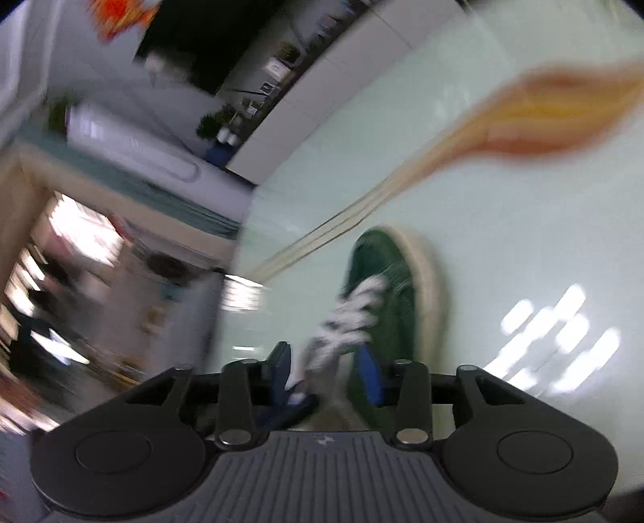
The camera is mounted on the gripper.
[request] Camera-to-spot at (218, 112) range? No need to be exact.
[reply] about 2.0 m
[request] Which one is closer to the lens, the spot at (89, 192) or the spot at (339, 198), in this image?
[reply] the spot at (339, 198)
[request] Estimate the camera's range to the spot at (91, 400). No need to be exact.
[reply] about 2.3 m
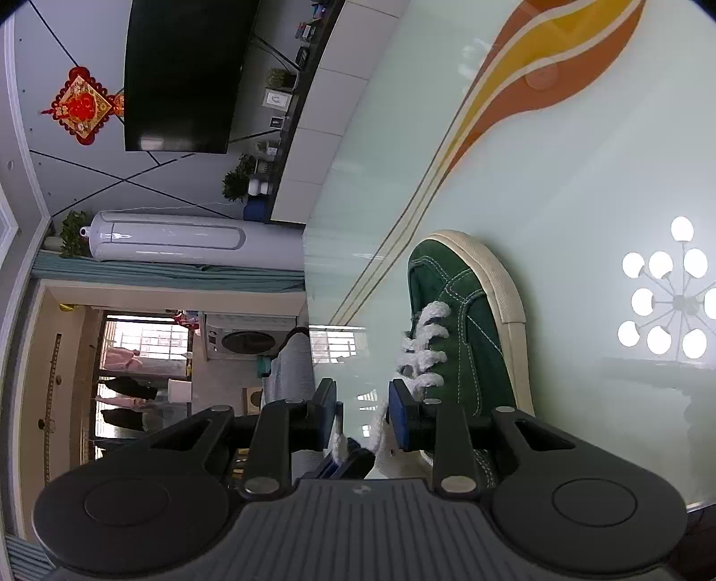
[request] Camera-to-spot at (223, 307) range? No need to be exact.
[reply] about 2.6 m
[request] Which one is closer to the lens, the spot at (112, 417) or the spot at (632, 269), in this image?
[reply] the spot at (632, 269)
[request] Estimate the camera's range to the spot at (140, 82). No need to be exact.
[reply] about 1.4 m
